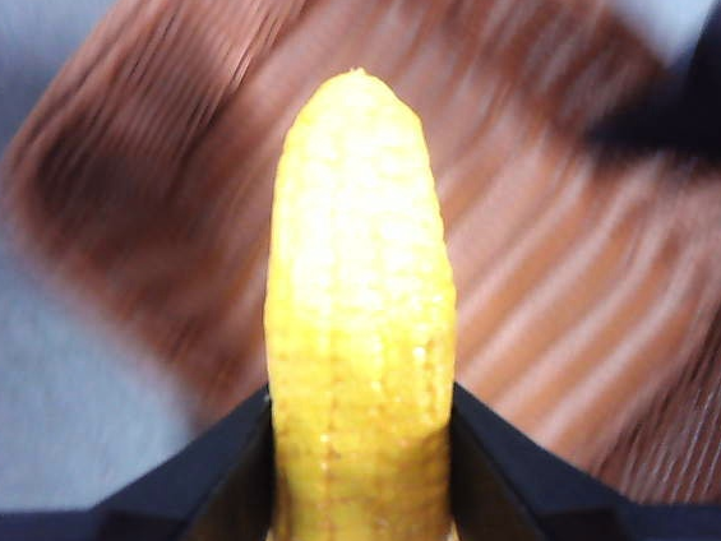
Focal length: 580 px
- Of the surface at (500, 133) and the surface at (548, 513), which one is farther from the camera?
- The surface at (500, 133) is deeper.
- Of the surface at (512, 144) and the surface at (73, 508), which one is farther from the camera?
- The surface at (512, 144) is deeper.
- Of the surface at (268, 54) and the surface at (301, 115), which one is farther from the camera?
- The surface at (268, 54) is deeper.
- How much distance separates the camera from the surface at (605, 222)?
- 11.7 inches, roughly.
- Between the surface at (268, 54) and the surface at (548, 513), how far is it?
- The distance is about 10.5 inches.
